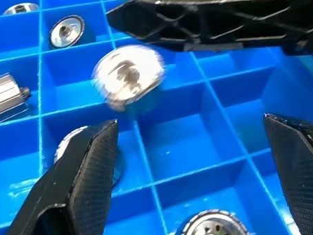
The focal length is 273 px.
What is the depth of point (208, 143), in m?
0.190
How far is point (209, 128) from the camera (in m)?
0.192
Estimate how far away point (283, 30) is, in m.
0.103
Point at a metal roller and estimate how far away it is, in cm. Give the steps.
Position in the image: (129, 76)
Endpoints: (100, 93), (157, 52)
Size in the image = sqrt((157 - 100)^2 + (93 - 52)^2) = 70 px
Real size: about 4.3 cm
Depth = focal length * real size / size in the image = 273 * 4.3 / 70 = 16.8 cm
